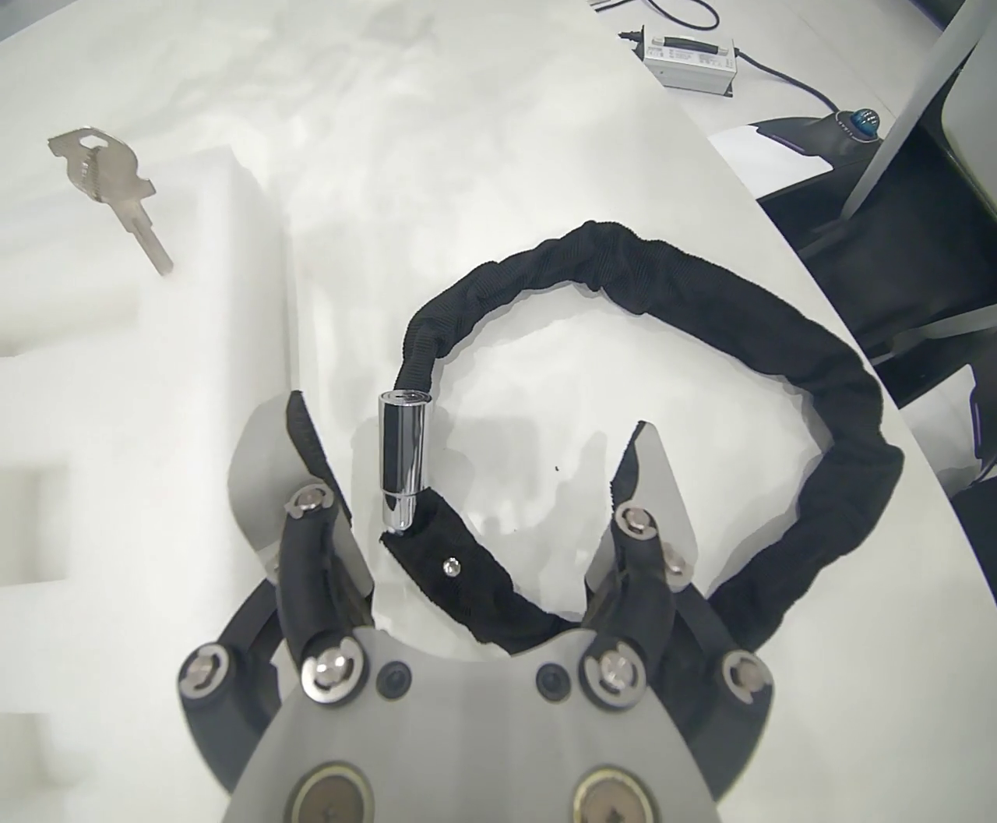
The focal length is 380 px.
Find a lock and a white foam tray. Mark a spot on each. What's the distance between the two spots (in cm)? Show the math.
Lock: pixel (404, 460), depth ≈ 12.9 cm
White foam tray: pixel (156, 375), depth ≈ 13.7 cm
Difference in the image plane ≈ 10.2 cm
Depth difference = 13.7 − 12.9 = 0.8 cm
Distance = √(difference in the image plane² + depth difference²) = √(10.2² + 0.8²) = 10.2 cm
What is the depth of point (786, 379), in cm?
17.5
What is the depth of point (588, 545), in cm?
15.7
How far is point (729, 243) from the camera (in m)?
0.193
